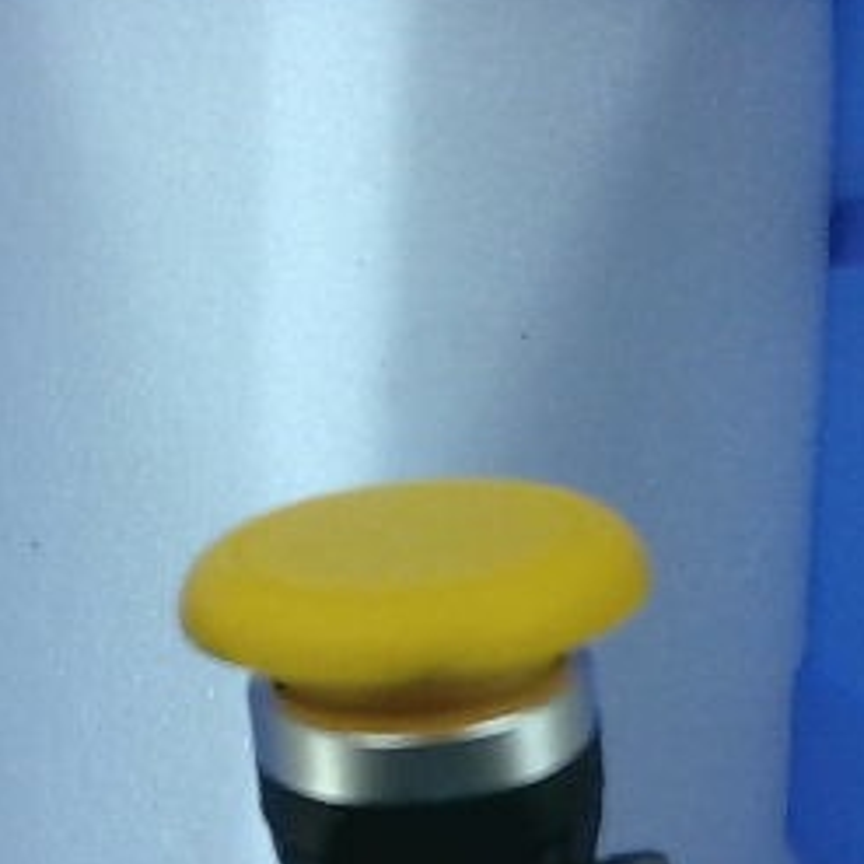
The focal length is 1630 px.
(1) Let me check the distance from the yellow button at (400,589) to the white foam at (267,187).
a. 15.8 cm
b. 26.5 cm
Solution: a.
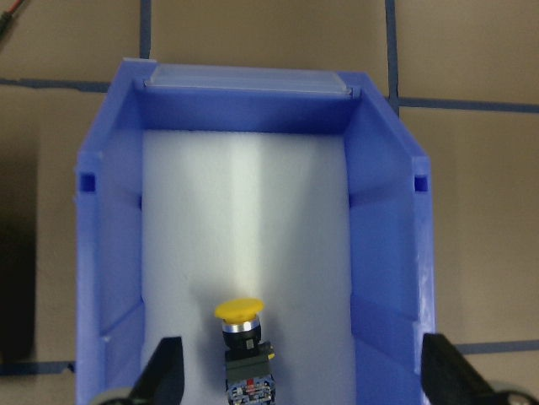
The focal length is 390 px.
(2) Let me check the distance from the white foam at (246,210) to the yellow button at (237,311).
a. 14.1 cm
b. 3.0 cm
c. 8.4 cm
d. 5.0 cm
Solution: c.
